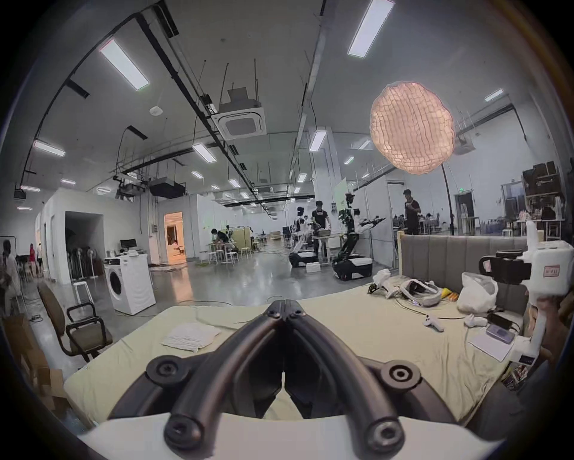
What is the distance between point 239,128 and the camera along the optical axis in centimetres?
310.6

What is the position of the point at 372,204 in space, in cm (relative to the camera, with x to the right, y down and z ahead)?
(181.8, -56.3, 333.0)

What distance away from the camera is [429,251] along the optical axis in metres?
0.91

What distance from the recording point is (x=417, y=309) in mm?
682

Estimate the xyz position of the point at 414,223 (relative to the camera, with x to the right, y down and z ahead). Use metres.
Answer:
(3.142, -0.174, 3.445)

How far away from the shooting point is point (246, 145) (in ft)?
23.50

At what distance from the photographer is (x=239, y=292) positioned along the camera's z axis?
2826 millimetres

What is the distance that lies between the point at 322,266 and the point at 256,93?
5.23m

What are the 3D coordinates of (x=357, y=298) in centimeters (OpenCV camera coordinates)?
(47.4, 45.9, 102.9)

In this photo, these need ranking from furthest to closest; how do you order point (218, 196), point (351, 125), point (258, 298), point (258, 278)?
point (218, 196)
point (351, 125)
point (258, 278)
point (258, 298)

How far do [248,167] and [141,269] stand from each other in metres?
8.16

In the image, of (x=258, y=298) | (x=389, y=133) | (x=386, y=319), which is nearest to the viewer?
(x=386, y=319)

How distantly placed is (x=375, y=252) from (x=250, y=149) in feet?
23.24

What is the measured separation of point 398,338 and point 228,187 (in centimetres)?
872.1

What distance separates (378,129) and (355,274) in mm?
2280

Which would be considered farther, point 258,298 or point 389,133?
point 258,298

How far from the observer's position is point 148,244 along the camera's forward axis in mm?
5730

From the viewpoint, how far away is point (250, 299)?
2.48 m

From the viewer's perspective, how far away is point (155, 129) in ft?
13.85

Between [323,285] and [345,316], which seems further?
[323,285]

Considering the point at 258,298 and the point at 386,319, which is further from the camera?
the point at 258,298

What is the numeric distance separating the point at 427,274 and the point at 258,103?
3.62 meters

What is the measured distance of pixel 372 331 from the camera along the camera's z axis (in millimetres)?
624
